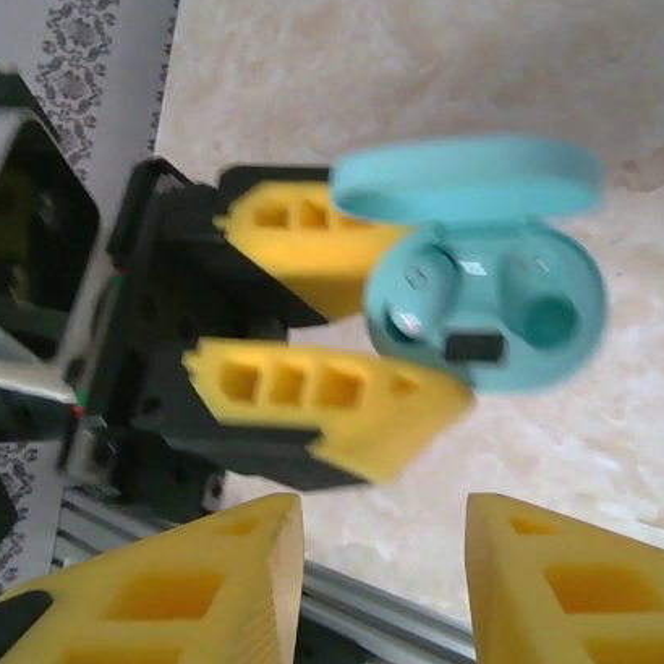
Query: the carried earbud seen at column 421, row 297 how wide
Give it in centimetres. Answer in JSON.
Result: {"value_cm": 1.3}
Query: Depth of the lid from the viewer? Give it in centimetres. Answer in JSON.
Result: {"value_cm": 12.5}
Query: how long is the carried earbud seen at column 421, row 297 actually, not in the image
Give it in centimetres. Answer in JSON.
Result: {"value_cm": 2.2}
